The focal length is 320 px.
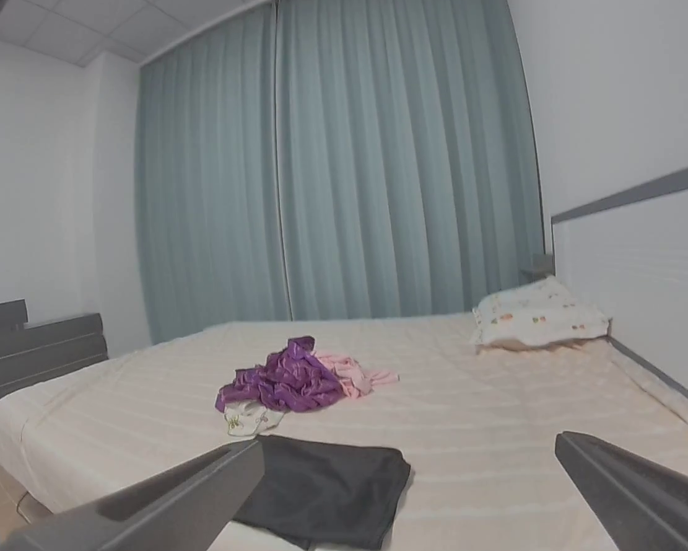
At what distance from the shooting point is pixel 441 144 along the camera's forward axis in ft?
6.00

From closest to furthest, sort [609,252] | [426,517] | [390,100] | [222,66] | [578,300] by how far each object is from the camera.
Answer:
[426,517], [609,252], [578,300], [390,100], [222,66]

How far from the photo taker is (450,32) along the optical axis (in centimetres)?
172.5

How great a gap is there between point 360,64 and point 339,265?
138.2cm

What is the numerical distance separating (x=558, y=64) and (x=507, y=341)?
45.45 inches

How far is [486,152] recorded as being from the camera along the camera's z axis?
1744 mm

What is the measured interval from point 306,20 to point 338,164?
4.018ft

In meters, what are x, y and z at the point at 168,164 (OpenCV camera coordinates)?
(-1.570, -0.961, 2.636)

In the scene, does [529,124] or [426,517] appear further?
[529,124]

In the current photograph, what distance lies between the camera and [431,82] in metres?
1.81

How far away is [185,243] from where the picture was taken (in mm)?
2604

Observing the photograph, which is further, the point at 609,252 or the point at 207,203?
the point at 207,203

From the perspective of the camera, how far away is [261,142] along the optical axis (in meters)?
2.27

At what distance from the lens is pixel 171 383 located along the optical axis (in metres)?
1.00

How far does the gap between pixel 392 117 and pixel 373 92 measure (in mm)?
233

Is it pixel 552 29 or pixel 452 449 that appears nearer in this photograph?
pixel 452 449

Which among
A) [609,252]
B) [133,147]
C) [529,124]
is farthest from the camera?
[133,147]

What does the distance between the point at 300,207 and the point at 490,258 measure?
129.6 cm

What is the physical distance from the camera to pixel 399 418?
63.1 centimetres

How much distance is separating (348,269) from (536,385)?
1553 millimetres

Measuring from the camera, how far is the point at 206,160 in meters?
2.47

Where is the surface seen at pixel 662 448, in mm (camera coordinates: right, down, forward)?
(482, 273, 304)

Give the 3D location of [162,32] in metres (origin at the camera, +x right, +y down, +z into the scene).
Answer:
(-1.736, -2.172, 2.363)
